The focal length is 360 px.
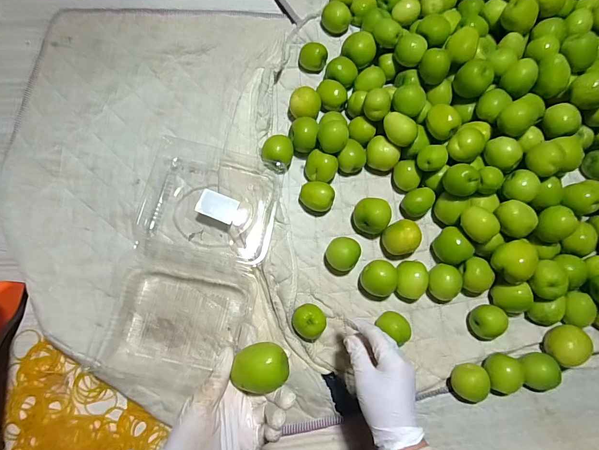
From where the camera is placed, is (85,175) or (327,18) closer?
(85,175)

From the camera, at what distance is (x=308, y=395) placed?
20.05 inches

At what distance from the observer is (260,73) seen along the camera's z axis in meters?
0.62

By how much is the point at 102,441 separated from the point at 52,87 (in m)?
0.59

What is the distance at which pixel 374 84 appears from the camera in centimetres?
62.5

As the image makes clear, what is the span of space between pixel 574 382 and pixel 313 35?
2.381 feet

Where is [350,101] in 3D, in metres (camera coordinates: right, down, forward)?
(0.089, -0.214, 0.618)

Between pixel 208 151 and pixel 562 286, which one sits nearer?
pixel 562 286

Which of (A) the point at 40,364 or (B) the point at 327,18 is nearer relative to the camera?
(A) the point at 40,364

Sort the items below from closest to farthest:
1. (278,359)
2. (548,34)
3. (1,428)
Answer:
(278,359) → (1,428) → (548,34)

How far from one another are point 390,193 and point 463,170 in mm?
120

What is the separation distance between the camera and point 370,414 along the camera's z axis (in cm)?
38.7

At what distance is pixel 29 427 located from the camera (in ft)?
1.65

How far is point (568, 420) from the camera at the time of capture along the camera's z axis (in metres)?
0.51

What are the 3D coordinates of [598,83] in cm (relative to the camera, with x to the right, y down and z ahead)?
(45.6, -21.6, 54.7)

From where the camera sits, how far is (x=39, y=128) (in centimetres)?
61.2

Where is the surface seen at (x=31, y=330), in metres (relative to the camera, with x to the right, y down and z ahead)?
(-0.408, 0.160, 0.541)

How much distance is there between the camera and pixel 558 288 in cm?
51.3

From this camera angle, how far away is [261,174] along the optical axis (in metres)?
0.58

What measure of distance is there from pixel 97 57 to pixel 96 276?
1.336 feet

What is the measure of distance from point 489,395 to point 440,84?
19.78 inches

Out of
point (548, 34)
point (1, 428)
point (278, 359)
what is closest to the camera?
point (278, 359)

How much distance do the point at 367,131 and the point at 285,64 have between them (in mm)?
212
